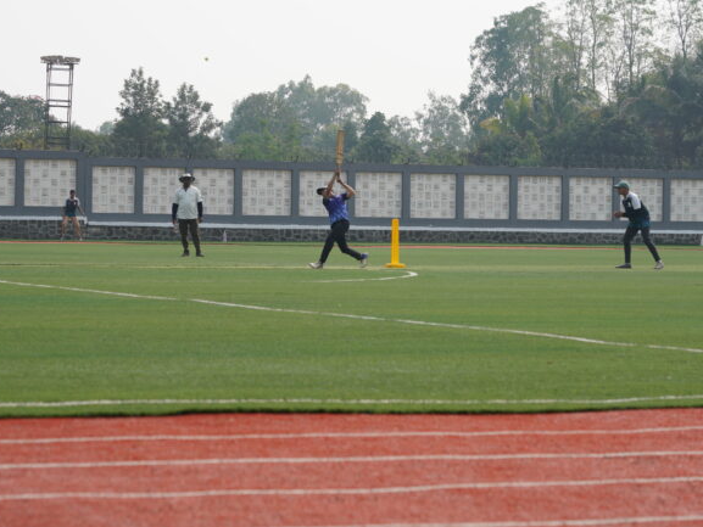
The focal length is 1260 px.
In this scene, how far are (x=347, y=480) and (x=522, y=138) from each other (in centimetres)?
7467

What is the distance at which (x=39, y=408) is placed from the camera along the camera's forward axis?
7154 mm

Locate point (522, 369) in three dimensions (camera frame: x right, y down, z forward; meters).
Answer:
(1.23, 0.77, 9.13)

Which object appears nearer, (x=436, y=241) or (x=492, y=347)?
(x=492, y=347)

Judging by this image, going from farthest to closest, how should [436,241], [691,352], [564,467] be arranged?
[436,241], [691,352], [564,467]

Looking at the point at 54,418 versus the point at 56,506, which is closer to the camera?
the point at 56,506

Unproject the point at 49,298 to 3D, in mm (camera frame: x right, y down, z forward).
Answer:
(-3533, 413, 14839)

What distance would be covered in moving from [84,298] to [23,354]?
544 cm

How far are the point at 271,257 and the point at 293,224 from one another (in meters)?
20.6

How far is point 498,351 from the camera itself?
10.2m

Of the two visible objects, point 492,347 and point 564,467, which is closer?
point 564,467

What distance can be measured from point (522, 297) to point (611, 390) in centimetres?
810

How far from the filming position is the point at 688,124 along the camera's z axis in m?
72.3

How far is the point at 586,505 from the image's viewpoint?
5321mm

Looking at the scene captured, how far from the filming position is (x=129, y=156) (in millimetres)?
49394

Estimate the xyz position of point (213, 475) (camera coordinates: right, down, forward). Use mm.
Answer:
(-615, 948, 5663)

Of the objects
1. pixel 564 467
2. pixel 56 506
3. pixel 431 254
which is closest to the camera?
pixel 56 506

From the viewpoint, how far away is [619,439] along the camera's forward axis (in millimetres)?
6631

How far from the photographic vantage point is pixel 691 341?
11133 millimetres

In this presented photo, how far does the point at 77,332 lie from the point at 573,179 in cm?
4402

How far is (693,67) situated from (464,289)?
56.9 meters

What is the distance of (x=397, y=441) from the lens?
21.2ft

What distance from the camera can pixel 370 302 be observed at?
1502 cm
